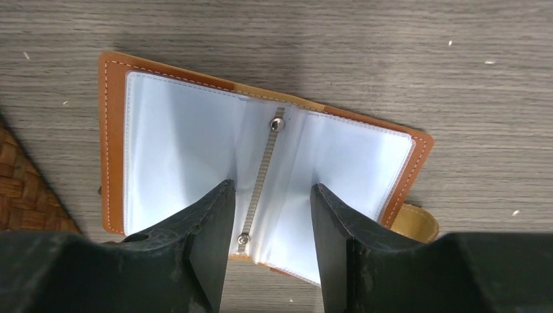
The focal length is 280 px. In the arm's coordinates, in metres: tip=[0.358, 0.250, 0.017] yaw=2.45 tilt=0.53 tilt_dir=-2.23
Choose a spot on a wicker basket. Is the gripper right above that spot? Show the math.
Wicker basket: pixel (31, 208)
Spot straight below the gripper: (272, 186)
Offset right in the picture ≈ -0.123 m
Offset up in the picture ≈ -0.007 m
Picture right, in the arm's axes = (cos(yaw), sin(yaw)) = (cos(2.45), sin(2.45)) = (-0.770, 0.638)
Picture up, in the arm's axes = (-sin(yaw), cos(yaw)) = (-0.638, -0.770)
Move = offset right × picture right + offset up × picture up = -0.123 × (-0.770, 0.638) + (-0.007) × (-0.638, -0.770) = (0.099, -0.073) m
Target = tip + move = (0.358, 0.250) + (0.099, -0.073) = (0.457, 0.177) m
Distance to move = √(0.099² + (-0.073)²) = 0.123 m
Lined up (within 0.02 m)? 0.123 ≥ 0.02, so no
